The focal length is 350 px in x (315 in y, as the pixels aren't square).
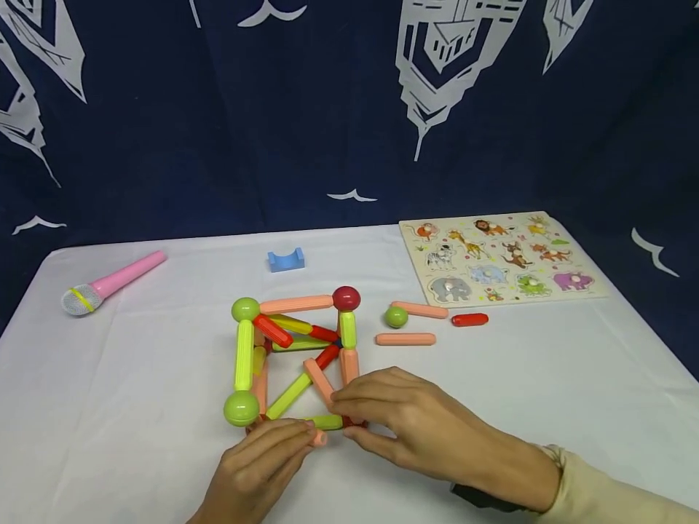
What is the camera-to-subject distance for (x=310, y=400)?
0.468m

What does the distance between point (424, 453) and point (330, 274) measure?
14.60 inches

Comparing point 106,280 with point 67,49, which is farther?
point 106,280

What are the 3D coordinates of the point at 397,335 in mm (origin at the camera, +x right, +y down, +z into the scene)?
(68, 120, 523)

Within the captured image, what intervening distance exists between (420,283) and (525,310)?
163 mm

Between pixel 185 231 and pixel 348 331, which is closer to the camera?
pixel 348 331

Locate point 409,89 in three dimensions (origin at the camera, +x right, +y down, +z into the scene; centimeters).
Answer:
(7.8, -25.6, 47.6)

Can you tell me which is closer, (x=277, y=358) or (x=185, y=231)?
(x=277, y=358)

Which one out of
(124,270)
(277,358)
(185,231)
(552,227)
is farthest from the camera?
(552,227)

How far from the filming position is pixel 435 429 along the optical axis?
0.282 m

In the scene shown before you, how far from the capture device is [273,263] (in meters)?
0.594

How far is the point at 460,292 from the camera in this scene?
60.1 centimetres

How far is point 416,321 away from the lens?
0.562 m

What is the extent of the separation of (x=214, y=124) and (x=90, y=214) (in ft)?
1.016

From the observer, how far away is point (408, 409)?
0.938 feet

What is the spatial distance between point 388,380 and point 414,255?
1.179 ft

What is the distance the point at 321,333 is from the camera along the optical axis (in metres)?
0.464

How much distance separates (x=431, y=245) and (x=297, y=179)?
0.929 ft

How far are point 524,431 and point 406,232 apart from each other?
0.390m

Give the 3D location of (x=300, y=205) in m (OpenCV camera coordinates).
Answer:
(-0.090, -0.114, 0.620)

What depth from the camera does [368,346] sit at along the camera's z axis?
521mm

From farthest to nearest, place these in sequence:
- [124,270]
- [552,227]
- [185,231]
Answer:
1. [552,227]
2. [185,231]
3. [124,270]

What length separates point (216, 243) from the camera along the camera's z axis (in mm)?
652
